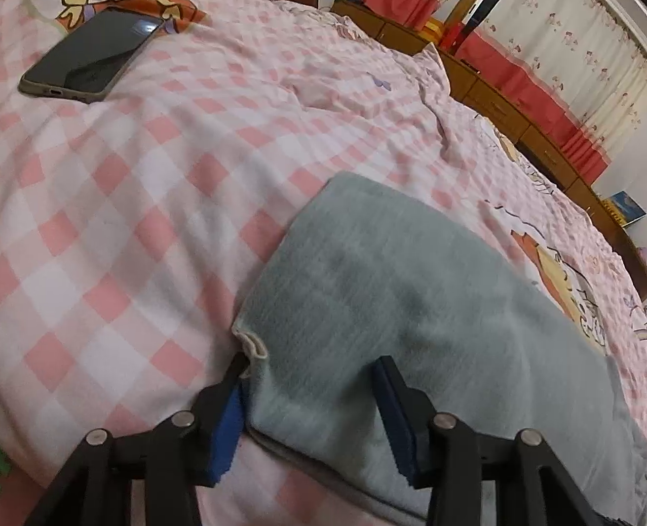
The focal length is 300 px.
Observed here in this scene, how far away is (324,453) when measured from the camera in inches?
3.47

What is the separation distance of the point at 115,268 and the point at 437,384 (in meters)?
0.13

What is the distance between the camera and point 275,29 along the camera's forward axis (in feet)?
1.22

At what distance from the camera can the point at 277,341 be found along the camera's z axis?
0.10 meters

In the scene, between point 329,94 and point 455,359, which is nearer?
point 455,359

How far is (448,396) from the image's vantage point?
11.0 centimetres

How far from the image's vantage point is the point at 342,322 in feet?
0.36

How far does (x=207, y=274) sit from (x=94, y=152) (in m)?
0.09

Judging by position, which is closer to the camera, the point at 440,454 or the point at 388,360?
the point at 440,454

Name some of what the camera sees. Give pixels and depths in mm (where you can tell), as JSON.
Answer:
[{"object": "dark phone", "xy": [89, 53]}, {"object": "pink checked bed cover", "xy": [103, 243], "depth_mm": 93}]

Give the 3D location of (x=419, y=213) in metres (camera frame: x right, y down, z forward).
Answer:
(0.049, -0.026, 0.149)

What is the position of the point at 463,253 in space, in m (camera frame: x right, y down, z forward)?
(0.074, -0.006, 0.148)

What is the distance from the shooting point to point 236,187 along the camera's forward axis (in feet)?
0.40

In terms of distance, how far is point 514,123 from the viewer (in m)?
1.77

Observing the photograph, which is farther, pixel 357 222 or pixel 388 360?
pixel 357 222

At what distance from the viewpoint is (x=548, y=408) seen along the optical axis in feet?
0.43

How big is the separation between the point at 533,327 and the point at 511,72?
2682 millimetres

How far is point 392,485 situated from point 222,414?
0.07 m
